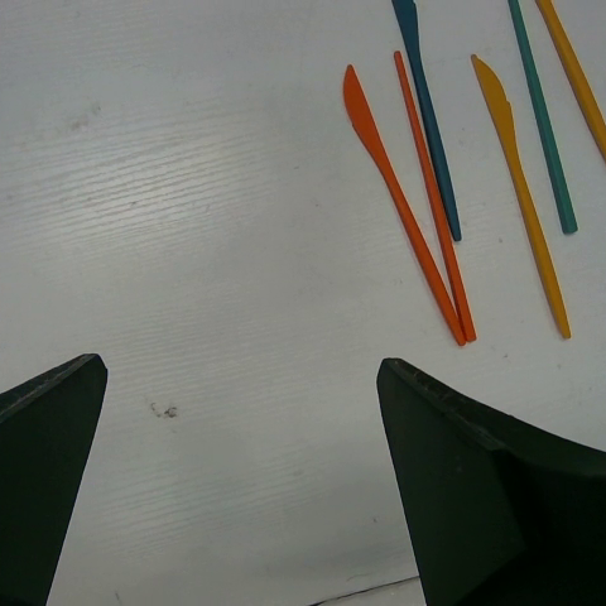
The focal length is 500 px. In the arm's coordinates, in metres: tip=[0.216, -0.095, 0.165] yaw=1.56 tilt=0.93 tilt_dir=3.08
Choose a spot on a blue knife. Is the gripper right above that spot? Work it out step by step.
Blue knife: at (431, 125)
Going straight down, the gripper lands at: (235, 351)
Error right in the picture ≈ 0.120 m
Error up in the picture ≈ 0.140 m
Picture right, in the arm's axes = (cos(yaw), sin(yaw)) = (cos(1.56), sin(1.56)) = (0.011, 1.000)
Picture up, in the arm's axes = (-sin(yaw), cos(yaw)) = (-1.000, 0.011)
Move = error right × picture right + error up × picture up = 0.120 × (0.011, 1.000) + 0.140 × (-1.000, 0.011) = (-0.139, 0.122) m
Target = tip + move = (0.216, -0.095) + (-0.139, 0.122) = (0.077, 0.027) m
Length of the move = √((-0.139)² + 0.122²) = 0.185 m
Lined up (within 0.02 m)? 0.185 ≥ 0.02, so no
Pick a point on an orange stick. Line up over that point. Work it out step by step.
Orange stick: at (445, 236)
Going straight down, the gripper lands at: (235, 351)
Error right in the picture ≈ 0.128 m
Error up in the picture ≈ 0.071 m
Picture right, in the arm's axes = (cos(yaw), sin(yaw)) = (cos(1.56), sin(1.56)) = (0.011, 1.000)
Picture up, in the arm's axes = (-sin(yaw), cos(yaw)) = (-1.000, 0.011)
Move = error right × picture right + error up × picture up = 0.128 × (0.011, 1.000) + 0.071 × (-1.000, 0.011) = (-0.070, 0.129) m
Target = tip + move = (0.216, -0.095) + (-0.070, 0.129) = (0.146, 0.034) m
Length of the move = √((-0.070)² + 0.129²) = 0.147 m
Lined up before moving (within 0.02 m)? 0.147 ≥ 0.02, so no
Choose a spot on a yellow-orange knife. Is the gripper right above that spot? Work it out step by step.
Yellow-orange knife: at (498, 104)
Going straight down, the gripper lands at: (235, 351)
Error right in the picture ≈ 0.164 m
Error up in the picture ≈ 0.156 m
Picture right, in the arm's axes = (cos(yaw), sin(yaw)) = (cos(1.56), sin(1.56)) = (0.011, 1.000)
Picture up, in the arm's axes = (-sin(yaw), cos(yaw)) = (-1.000, 0.011)
Move = error right × picture right + error up × picture up = 0.164 × (0.011, 1.000) + 0.156 × (-1.000, 0.011) = (-0.154, 0.166) m
Target = tip + move = (0.216, -0.095) + (-0.154, 0.166) = (0.062, 0.071) m
Length of the move = √((-0.154)² + 0.166²) = 0.226 m
Lined up (within 0.02 m)? 0.226 ≥ 0.02, so no
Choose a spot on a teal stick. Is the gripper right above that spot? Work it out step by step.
Teal stick: at (537, 97)
Going straight down, the gripper lands at: (235, 351)
Error right in the picture ≈ 0.187 m
Error up in the picture ≈ 0.159 m
Picture right, in the arm's axes = (cos(yaw), sin(yaw)) = (cos(1.56), sin(1.56)) = (0.011, 1.000)
Picture up, in the arm's axes = (-sin(yaw), cos(yaw)) = (-1.000, 0.011)
Move = error right × picture right + error up × picture up = 0.187 × (0.011, 1.000) + 0.159 × (-1.000, 0.011) = (-0.157, 0.189) m
Target = tip + move = (0.216, -0.095) + (-0.157, 0.189) = (0.059, 0.094) m
Length of the move = √((-0.157)² + 0.189²) = 0.246 m
Lined up (within 0.02 m)? 0.246 ≥ 0.02, so no
